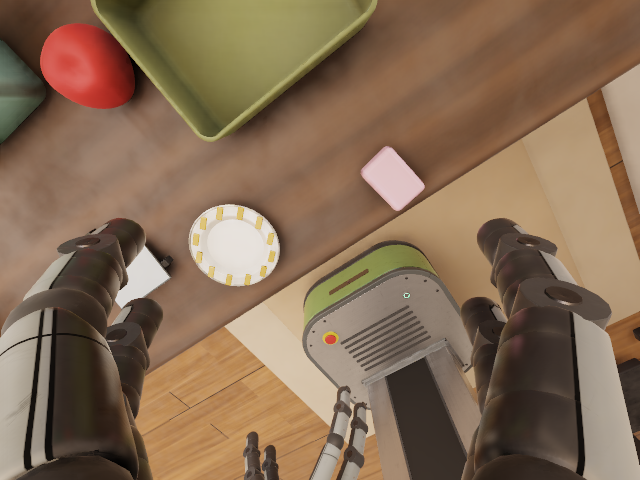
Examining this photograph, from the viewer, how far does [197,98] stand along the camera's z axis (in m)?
0.23

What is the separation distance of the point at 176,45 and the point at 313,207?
147mm

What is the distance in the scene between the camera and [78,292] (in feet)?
0.25

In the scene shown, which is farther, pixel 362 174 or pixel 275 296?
pixel 275 296

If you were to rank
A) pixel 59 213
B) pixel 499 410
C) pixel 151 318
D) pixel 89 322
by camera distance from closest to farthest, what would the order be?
pixel 499 410, pixel 89 322, pixel 151 318, pixel 59 213

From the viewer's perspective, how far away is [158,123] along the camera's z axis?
236 mm

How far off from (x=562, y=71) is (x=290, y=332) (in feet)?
3.82

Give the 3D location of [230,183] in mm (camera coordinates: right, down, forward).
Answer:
(-72, -45, 255)

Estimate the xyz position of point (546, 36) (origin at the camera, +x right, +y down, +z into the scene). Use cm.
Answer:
(15.4, -13.9, 21.7)

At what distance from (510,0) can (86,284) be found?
0.918 ft

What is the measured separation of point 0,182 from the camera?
0.25 metres

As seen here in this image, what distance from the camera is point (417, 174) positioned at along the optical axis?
254 mm

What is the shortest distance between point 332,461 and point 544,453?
0.35 metres

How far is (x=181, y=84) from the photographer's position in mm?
217

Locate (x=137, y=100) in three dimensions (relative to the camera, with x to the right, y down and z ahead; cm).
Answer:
(-13.2, -10.1, 22.9)

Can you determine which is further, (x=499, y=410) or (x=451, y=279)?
(x=451, y=279)

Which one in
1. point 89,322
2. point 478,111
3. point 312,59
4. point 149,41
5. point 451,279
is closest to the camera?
point 89,322

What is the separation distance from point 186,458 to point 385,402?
49.41 inches

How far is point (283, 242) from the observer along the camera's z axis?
27.7 cm

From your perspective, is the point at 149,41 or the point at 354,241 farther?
the point at 354,241

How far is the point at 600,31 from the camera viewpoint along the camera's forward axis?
21.6 cm

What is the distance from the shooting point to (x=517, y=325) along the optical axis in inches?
2.66

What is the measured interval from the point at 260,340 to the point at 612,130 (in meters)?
1.37
